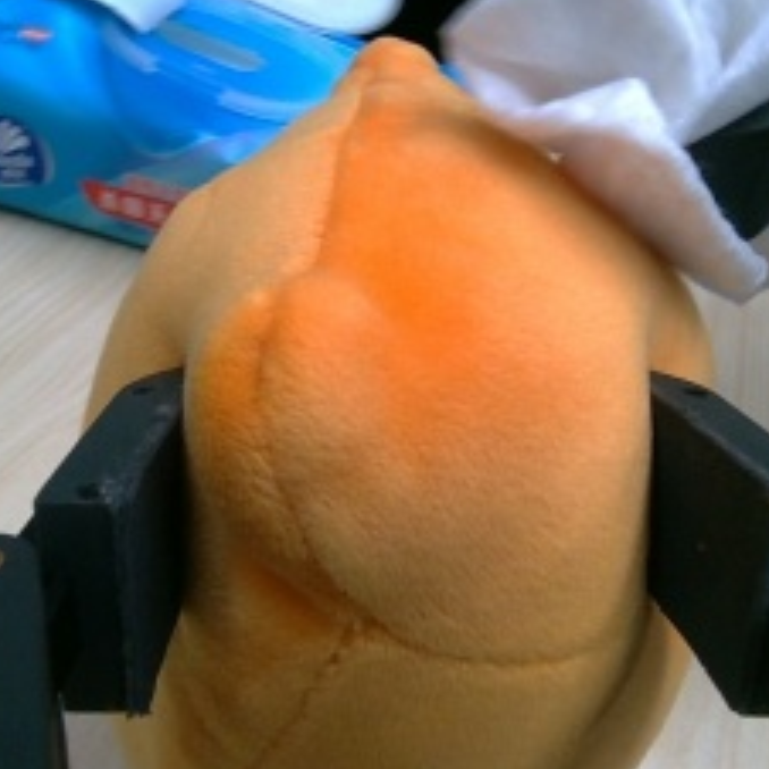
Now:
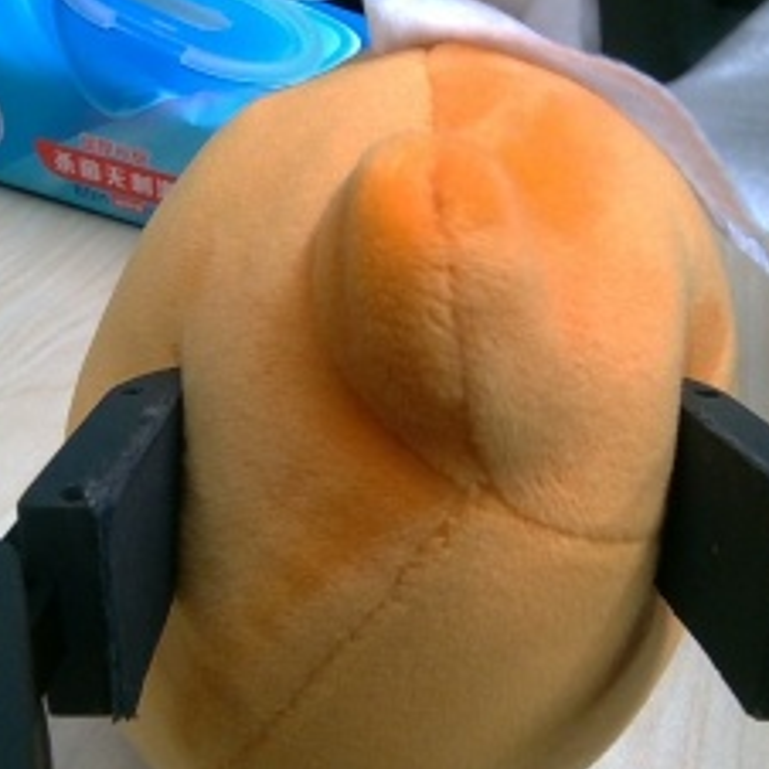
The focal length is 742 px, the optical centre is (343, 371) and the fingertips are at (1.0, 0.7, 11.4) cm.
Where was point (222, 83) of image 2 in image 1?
[260, 123]
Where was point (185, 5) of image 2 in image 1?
[223, 46]
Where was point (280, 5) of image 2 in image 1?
[313, 42]
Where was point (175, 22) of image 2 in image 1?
[213, 64]
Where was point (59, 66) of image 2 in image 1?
[103, 110]
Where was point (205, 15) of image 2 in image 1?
[242, 56]
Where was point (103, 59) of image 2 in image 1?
[145, 103]
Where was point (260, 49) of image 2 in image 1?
[295, 88]
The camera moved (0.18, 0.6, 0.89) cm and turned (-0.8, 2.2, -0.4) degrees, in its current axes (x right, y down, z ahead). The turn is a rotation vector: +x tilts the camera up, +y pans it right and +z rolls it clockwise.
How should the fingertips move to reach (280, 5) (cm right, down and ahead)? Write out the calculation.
In image 1: (313, 42)
Lens distortion: small, but the point shifts too little to triangulate reliably
Depth by eye ~ 29.7 cm
Right of the camera ~ -2.5 cm
Down from the camera ~ -14.8 cm
From the fingertips = (right, down, depth) - fingertips = (-2.5, -14.8, 29.7) - (1.0, 0.7, 11.4) = (-3.5, -15.5, 18.3) cm
If I closed now, would that point be between the fingertips? no
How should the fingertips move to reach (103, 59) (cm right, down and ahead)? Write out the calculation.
In image 1: (145, 103)
Lens distortion: small
Corrected for the turn = (145, 103) rotated by (0.8, -2.2, 0.4) degrees = (115, 87)
Parallax in y = 87 - 59 = 28 px
Pixels from centre = 87 - 371 = -284 px
Depth = (focal length * move down - pixels from centre * move ahead) / parallax = (742 * 0.6 - (-284) * 0.89) / 28 = (445.2 - (-252.76)) / 28 = 697.96 / 28 = 24.9 cm
Right of the camera = (x - centre x) * depth / focal length = (103 - 343) * 24.9 / 742 = -8.1 cm
Down from the camera = (y - centre y) * depth / focal length = (59 - 371) * 24.9 / 742 = -10.5 cm
From the fingertips = (right, down, depth) - fingertips = (-8.1, -10.5, 24.9) - (1.0, 0.7, 11.4) = (-9.1, -11.2, 13.5) cm
If I closed now, would that point be between the fingertips? no
